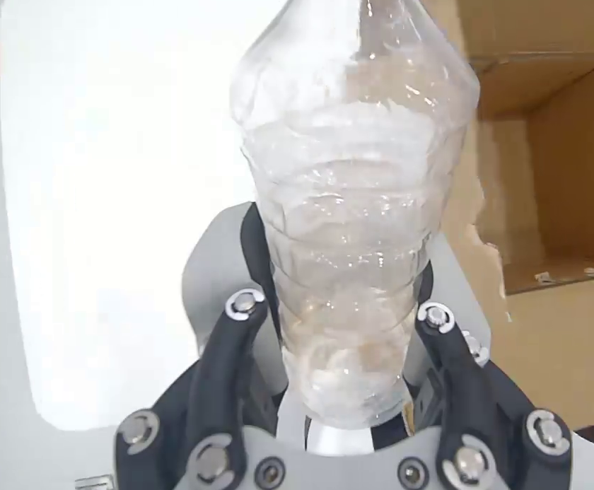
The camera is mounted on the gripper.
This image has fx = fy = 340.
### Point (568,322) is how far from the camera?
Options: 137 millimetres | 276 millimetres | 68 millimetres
276 millimetres

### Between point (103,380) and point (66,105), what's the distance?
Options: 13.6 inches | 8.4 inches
13.6 inches

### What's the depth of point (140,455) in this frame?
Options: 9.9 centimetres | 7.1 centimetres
7.1 centimetres

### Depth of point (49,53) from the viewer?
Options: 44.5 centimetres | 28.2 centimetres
44.5 centimetres

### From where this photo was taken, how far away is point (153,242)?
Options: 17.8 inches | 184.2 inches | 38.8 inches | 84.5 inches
17.8 inches

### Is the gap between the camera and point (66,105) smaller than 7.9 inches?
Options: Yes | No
No

